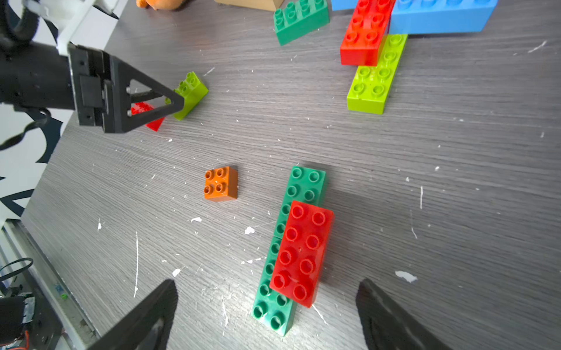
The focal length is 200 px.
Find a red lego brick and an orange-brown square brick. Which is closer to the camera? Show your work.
Red lego brick: pixel (297, 272), depth ≈ 14.3 cm
Orange-brown square brick: pixel (221, 179), depth ≈ 21.8 cm
Comparison: 14.3 < 21.8
Closer: red lego brick
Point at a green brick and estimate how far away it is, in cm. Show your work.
Location: (371, 86)
Endpoints: (358, 66), (393, 77)
Span in pixels = √((393 − 358)² + (77 − 66)²) = 37 px
True span ≈ 3.1 cm
Depth = focal length × true span ÷ span in pixels = 200 × 3.1 ÷ 37 = 16.8 cm
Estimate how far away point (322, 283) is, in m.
0.17
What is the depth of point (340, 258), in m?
0.16
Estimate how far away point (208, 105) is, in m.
0.29
